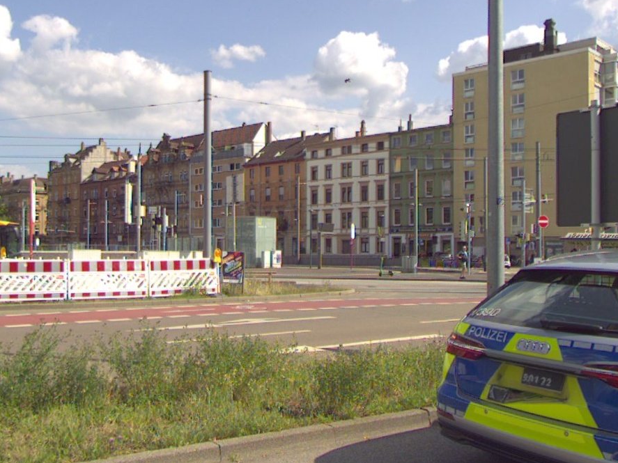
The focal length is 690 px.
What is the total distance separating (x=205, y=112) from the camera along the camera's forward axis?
2274 centimetres

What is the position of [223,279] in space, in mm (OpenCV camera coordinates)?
(-2581, 1362, 20076)

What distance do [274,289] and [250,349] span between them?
39.6 ft

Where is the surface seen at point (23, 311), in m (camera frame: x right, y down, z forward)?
(-5.87, 1.58, 13.43)

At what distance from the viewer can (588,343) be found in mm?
3750

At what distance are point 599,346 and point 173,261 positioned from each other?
15315 millimetres

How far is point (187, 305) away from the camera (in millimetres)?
15431

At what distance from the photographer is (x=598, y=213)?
1004 centimetres

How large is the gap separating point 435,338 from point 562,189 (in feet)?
22.2

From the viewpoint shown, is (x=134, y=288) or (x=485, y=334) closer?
(x=485, y=334)

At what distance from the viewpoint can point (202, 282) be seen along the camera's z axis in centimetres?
1879

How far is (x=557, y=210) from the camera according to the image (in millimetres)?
10481

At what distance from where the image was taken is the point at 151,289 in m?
17.8

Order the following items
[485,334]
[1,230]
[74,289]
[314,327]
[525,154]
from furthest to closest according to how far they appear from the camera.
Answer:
[525,154], [1,230], [74,289], [314,327], [485,334]

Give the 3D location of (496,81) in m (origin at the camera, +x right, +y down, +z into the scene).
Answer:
(2.20, -1.72, 8.61)

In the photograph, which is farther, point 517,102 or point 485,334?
point 517,102

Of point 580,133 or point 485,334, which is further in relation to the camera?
point 580,133

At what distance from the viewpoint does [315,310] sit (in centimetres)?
1500

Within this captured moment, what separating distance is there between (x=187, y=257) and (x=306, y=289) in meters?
4.18

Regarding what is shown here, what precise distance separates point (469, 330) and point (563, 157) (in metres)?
6.87

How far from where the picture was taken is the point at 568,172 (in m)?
10.3

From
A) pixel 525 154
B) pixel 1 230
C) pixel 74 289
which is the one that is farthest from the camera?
pixel 525 154

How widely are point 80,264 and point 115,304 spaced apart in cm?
194
